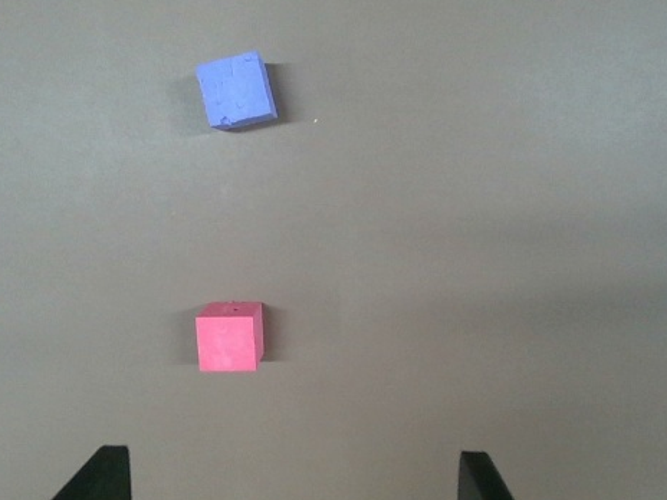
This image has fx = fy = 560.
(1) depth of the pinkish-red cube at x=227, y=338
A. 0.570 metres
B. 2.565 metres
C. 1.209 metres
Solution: A
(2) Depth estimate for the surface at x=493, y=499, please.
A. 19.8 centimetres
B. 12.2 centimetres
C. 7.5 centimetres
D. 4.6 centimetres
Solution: B
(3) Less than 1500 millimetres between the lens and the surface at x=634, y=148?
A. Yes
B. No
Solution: A
